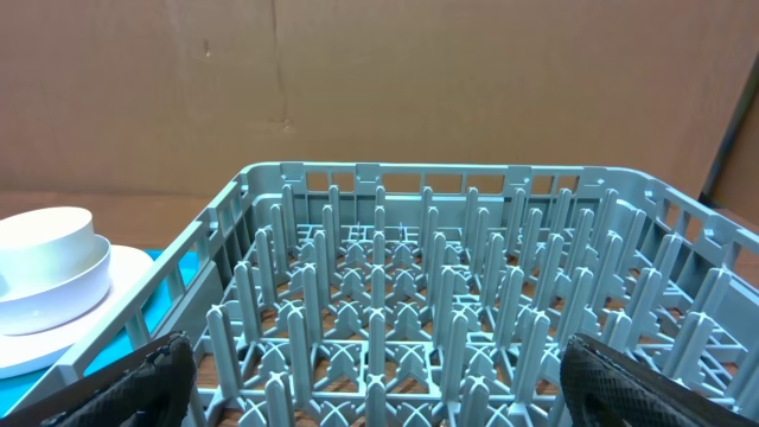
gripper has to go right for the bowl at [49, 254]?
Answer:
no
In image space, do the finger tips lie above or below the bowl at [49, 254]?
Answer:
below
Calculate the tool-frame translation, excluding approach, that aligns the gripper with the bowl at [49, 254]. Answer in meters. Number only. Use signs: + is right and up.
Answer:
[-0.282, -0.098]
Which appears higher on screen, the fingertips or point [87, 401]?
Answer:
the fingertips
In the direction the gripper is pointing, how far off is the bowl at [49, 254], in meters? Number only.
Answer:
0.208
